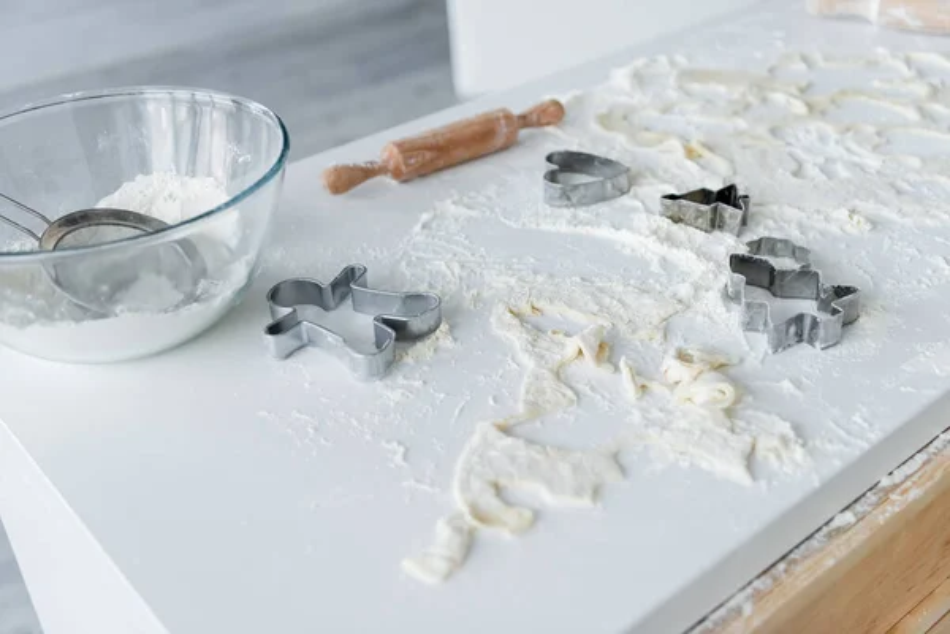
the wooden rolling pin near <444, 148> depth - 1268 millimeters
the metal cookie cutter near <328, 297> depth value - 1104 millimeters
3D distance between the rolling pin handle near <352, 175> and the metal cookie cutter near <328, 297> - 165 millimeters
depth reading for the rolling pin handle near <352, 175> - 1239 millimeters
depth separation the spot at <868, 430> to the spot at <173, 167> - 205 millimeters
